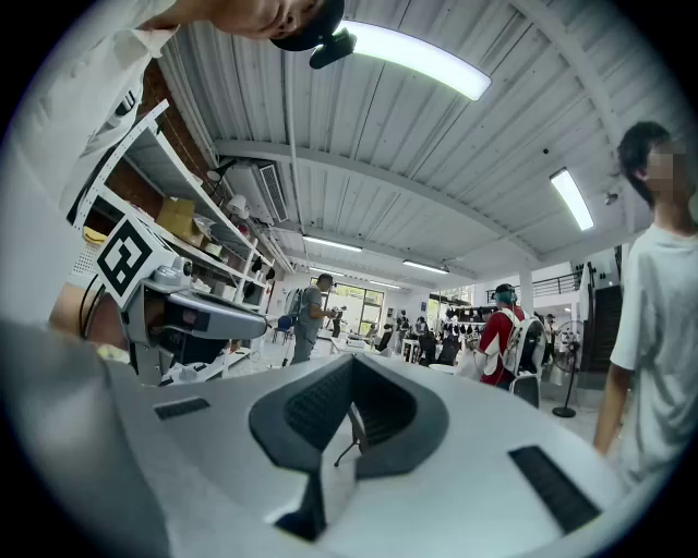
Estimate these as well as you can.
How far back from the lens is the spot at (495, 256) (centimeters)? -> about 292.0cm
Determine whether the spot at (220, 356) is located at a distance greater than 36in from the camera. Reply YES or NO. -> YES
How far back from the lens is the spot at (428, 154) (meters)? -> about 1.372m
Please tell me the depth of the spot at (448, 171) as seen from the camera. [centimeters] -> about 150.7cm
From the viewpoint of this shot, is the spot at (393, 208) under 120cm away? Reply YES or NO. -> NO
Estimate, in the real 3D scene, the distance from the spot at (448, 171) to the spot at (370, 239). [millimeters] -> about 2194mm
